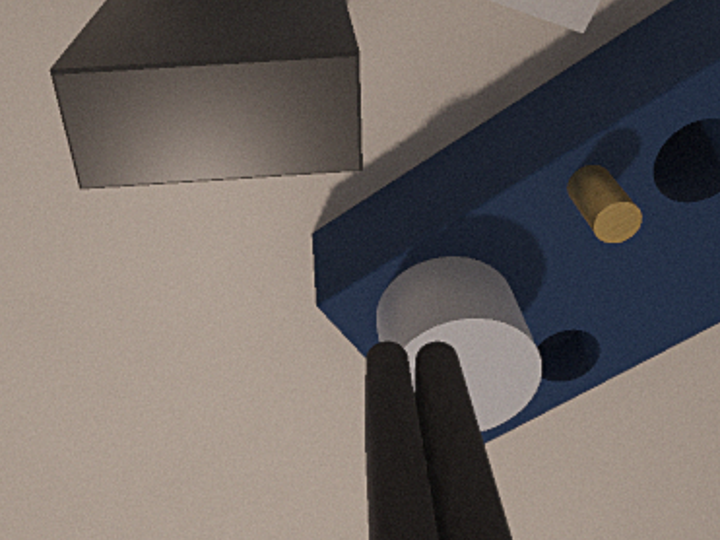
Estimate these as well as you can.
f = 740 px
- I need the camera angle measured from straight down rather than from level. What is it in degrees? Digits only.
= 35
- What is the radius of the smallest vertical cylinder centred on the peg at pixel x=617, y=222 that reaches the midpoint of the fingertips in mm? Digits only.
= 67
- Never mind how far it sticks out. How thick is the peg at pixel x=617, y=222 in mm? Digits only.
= 12
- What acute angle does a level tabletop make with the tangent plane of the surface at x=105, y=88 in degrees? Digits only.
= 0
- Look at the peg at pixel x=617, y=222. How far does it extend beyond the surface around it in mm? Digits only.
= 21
